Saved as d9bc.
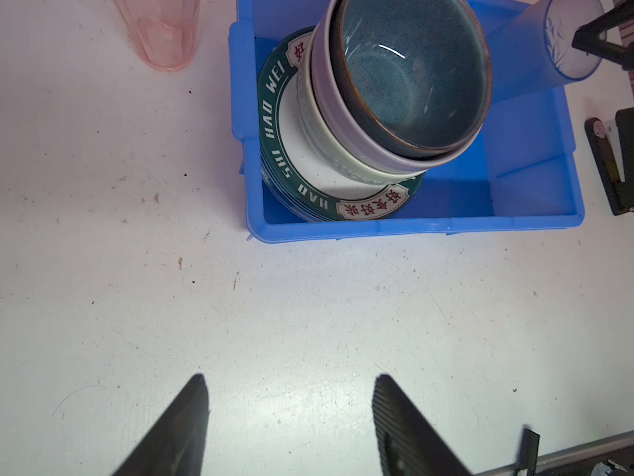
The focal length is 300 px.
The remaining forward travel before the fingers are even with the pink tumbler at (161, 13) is 222 mm.
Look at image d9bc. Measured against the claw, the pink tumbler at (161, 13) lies left.
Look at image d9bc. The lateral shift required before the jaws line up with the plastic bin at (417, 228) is 112 mm to the right.
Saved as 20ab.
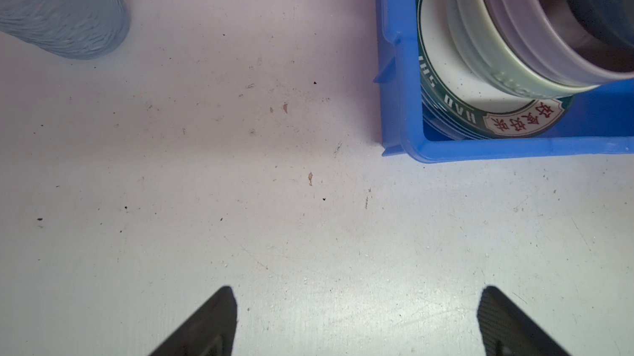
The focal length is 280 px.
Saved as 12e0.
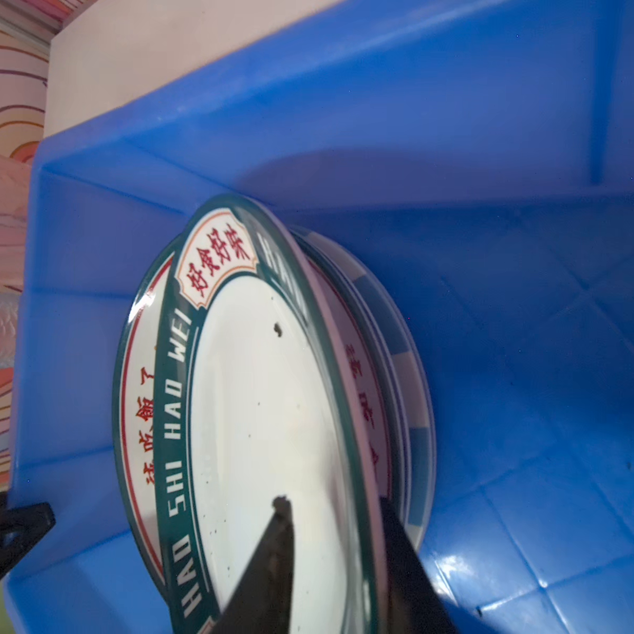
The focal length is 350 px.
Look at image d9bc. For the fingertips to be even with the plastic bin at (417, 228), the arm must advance 168 mm.
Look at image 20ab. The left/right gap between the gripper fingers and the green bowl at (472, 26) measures 83 mm to the right.
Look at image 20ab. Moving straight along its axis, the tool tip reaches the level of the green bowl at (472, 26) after 150 mm.
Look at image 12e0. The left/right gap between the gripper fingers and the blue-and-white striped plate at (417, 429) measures 32 mm to the right.
